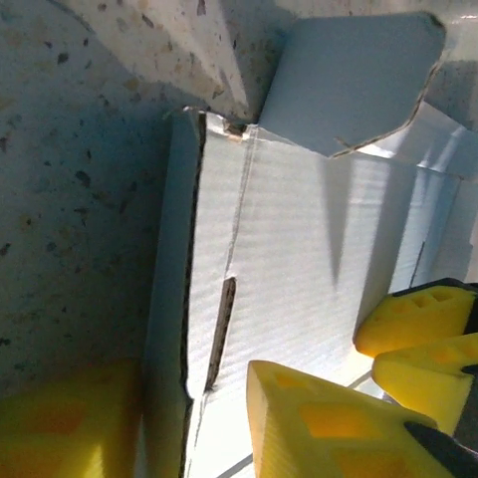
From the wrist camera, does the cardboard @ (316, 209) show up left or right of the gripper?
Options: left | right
right
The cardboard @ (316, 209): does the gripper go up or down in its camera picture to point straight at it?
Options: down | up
up
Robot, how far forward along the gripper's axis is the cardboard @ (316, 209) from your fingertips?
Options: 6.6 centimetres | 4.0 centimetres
6.6 centimetres
